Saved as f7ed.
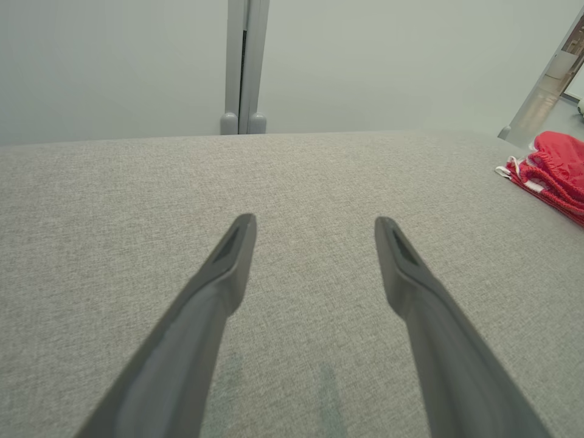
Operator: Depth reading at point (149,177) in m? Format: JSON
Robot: {"result_m": 0.249}
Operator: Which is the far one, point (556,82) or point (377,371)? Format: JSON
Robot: {"result": "point (556,82)"}
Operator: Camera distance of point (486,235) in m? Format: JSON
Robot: {"result_m": 0.265}
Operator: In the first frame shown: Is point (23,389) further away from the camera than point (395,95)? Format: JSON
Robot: {"result": false}
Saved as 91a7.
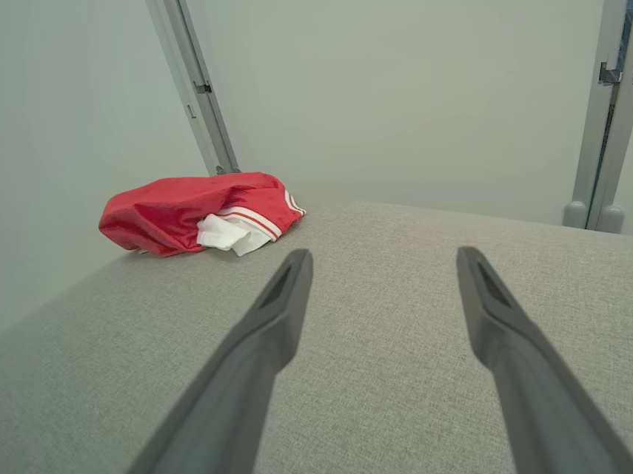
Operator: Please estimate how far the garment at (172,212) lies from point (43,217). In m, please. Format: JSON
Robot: {"result_m": 0.465}
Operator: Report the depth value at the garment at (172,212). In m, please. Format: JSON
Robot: {"result_m": 0.499}
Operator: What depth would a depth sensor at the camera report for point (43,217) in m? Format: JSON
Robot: {"result_m": 0.795}
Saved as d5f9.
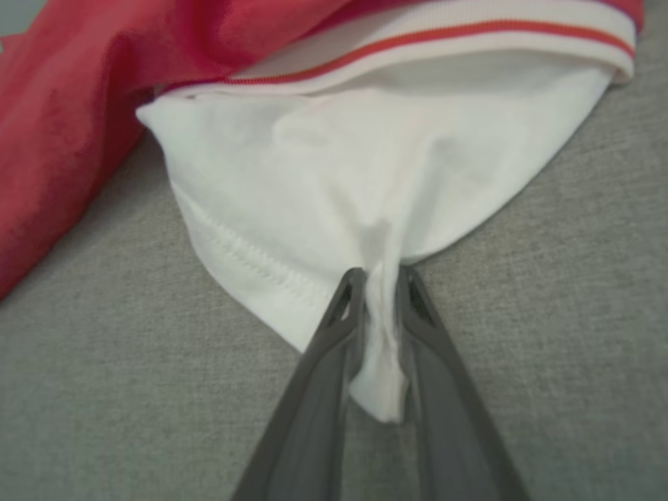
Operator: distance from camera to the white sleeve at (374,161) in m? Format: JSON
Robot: {"result_m": 0.105}
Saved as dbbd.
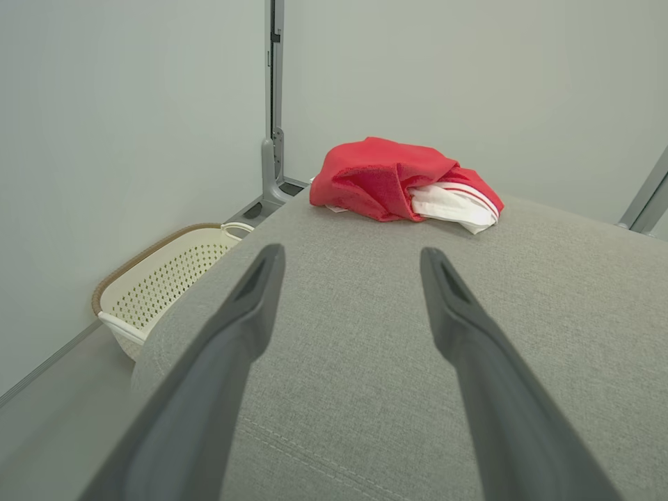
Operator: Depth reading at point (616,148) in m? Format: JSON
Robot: {"result_m": 0.727}
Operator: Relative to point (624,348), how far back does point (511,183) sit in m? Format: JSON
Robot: {"result_m": 0.560}
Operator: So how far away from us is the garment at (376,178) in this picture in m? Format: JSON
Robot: {"result_m": 0.387}
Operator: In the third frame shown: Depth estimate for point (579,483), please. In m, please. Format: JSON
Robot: {"result_m": 0.065}
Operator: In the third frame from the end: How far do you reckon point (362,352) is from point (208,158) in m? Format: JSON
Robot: {"result_m": 0.945}
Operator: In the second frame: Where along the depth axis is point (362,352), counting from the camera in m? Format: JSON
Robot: {"result_m": 0.305}
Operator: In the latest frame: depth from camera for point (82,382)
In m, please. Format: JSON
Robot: {"result_m": 0.550}
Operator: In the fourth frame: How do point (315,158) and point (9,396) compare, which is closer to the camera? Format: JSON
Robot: {"result": "point (9,396)"}
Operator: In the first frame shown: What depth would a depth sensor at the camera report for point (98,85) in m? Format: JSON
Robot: {"result_m": 0.539}
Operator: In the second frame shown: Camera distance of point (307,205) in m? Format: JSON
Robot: {"result_m": 0.579}
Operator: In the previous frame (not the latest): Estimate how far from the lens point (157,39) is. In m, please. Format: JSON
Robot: {"result_m": 0.106}
